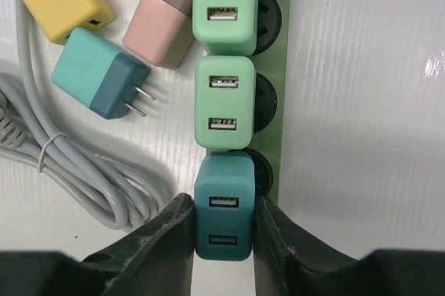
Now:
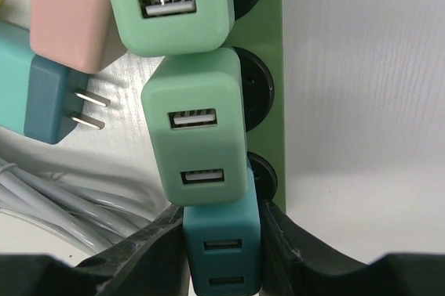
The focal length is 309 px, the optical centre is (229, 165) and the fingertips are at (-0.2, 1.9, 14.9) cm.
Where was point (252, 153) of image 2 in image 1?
[255, 151]
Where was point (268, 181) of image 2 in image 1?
[266, 176]
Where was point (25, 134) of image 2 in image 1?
[90, 107]
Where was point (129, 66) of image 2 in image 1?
[174, 82]
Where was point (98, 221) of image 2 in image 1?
[121, 189]
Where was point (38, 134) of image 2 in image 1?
[99, 109]
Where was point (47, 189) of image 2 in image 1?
[89, 155]
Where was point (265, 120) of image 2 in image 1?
[268, 126]
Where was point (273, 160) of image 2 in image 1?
[271, 159]
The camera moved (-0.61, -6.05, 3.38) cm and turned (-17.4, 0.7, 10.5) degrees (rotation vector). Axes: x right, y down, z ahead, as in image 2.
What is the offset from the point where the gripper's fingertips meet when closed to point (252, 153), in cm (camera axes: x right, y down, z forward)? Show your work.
Match in image 1: (255, 151)
Lens distortion: small
Without the rotation = (255, 151) rotated by (17.4, -0.7, -10.5) degrees = (241, 49)
Shift in y = 49 − 153 = -104 px
Pixels from centre = 49 − 165 = -116 px
Depth = (focal length × move down − pixels from centre × move ahead) / shift = (309 × (-6.05) − (-116) × 3.38) / (-104) = (-1869.45 − (-392.08)) / (-104) = -1477.37 / (-104) = 14.2 cm
Right of the camera = (x − centre x) × depth / focal length = (252 − 229) × 14.2 / 309 = 1.1 cm
Down from the camera = (y − centre y) × depth / focal length = (153 − 165) × 14.2 / 309 = -0.6 cm
From the fingertips = (right, down, depth) − fingertips = (1.1, -0.6, 14.2) − (-0.2, 1.9, 14.9) = (1.3, -2.5, -0.7) cm
Between the fingers? no
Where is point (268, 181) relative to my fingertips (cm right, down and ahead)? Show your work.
Match in image 1: (266, 176)
Lens distortion: small
Without the rotation = (266, 176) rotated by (17.4, -0.7, -10.5) degrees = (256, 74)
Shift in y = 74 − 181 = -107 px
Pixels from centre = 74 − 165 = -91 px
Depth = (focal length × move down − pixels from centre × move ahead) / shift = (309 × (-6.05) − (-91) × 3.38) / (-107) = (-1869.45 − (-307.58)) / (-107) = -1561.87 / (-107) = 14.6 cm
Right of the camera = (x − centre x) × depth / focal length = (268 − 229) × 14.6 / 309 = 1.8 cm
Down from the camera = (y − centre y) × depth / focal length = (181 − 165) × 14.6 / 309 = 0.8 cm
From the fingertips = (right, down, depth) − fingertips = (1.8, 0.8, 14.6) − (-0.2, 1.9, 14.9) = (2.0, -1.1, -0.3) cm
Between the fingers? maybe
